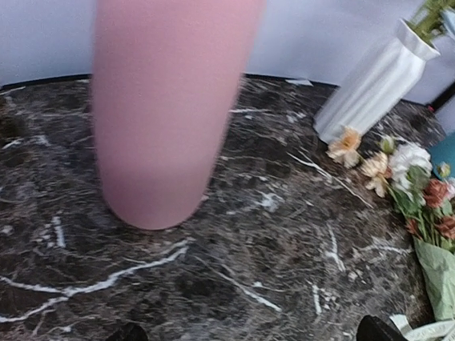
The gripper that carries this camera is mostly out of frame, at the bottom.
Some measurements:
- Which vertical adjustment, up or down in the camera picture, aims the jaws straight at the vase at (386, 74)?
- up
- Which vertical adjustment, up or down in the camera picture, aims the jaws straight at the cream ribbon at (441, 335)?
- down
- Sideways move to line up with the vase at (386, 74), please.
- right by 19.0 cm
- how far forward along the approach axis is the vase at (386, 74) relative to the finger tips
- 30.2 cm
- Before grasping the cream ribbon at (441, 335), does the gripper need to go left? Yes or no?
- no
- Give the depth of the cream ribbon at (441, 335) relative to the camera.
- 32.5 cm
